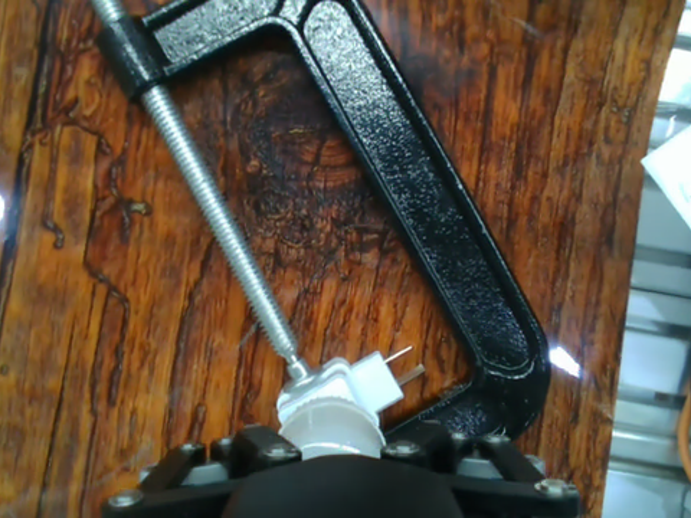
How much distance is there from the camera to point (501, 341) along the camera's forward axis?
35.6 cm

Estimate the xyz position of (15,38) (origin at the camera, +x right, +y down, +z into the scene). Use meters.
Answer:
(-0.182, -0.122, 0.362)

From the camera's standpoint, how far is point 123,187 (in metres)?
0.365

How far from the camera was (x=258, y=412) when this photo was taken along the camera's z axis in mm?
369

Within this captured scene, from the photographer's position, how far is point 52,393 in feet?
1.211

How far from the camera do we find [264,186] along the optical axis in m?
0.364

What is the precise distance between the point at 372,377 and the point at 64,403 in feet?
0.570

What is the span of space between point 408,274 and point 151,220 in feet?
0.481

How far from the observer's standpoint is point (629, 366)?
1.204 feet

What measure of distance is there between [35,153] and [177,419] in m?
0.168

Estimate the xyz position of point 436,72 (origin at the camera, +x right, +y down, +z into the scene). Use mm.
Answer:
(51, -104, 361)

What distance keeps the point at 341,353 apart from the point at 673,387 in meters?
0.188

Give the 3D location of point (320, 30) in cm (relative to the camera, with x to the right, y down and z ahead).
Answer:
(-1.3, -12.2, 34.9)

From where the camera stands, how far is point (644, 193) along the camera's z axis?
364mm

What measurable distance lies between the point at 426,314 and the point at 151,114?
18.4 cm

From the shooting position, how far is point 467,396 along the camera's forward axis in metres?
0.352

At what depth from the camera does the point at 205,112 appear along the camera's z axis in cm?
36.3

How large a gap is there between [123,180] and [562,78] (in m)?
0.251
